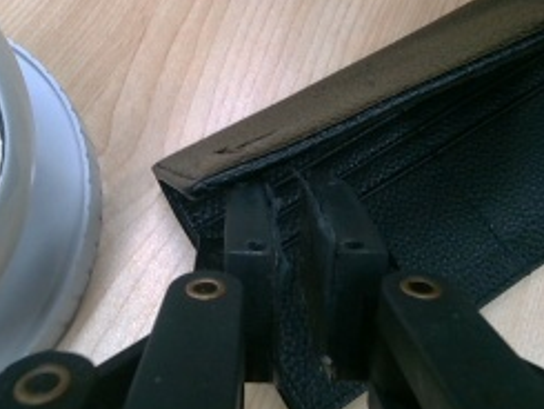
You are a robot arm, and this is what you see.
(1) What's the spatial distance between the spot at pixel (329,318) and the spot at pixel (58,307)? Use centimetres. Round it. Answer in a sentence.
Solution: Between the spot at pixel (329,318) and the spot at pixel (58,307), the distance is 11 cm.
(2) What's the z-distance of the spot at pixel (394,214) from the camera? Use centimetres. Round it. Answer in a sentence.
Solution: The spot at pixel (394,214) sits 18 cm from the camera.
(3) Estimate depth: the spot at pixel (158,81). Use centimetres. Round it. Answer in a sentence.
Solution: The depth of the spot at pixel (158,81) is 20 cm.
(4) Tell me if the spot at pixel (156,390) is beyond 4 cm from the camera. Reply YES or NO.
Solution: YES.
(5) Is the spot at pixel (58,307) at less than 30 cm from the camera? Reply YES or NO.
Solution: YES.
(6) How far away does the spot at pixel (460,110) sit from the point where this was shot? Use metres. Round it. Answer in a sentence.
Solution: The spot at pixel (460,110) is at a depth of 0.19 m.
